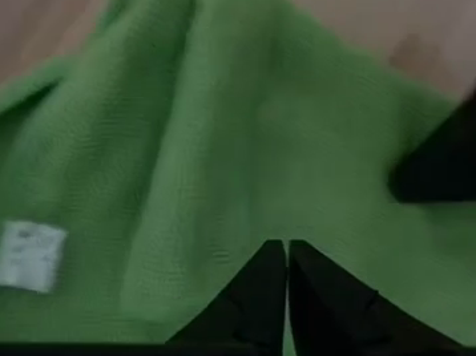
What is the distance that the fingertips are from the small white tag located at (32, 241)?
A) 18 mm
B) 55 mm
C) 95 mm
D) 32 mm
Answer: C) 95 mm
gripper has to go right for the green towel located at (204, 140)?
A) No
B) Yes
Answer: A) No
tcp to the green towel along the approach axis, how far
A) 13 mm
B) 6 mm
C) 26 mm
D) 53 mm
Answer: D) 53 mm
